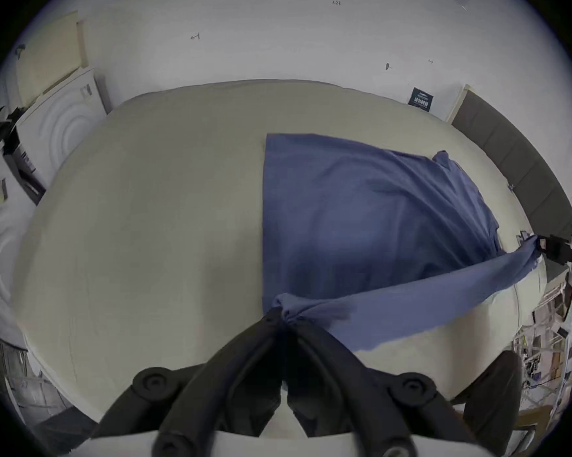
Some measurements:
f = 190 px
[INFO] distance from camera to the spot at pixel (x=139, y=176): 285 millimetres
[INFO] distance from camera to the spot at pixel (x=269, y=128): 389 millimetres
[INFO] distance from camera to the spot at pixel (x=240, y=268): 212 millimetres
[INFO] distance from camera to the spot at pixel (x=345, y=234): 241 millimetres
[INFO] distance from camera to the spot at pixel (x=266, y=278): 205 millimetres
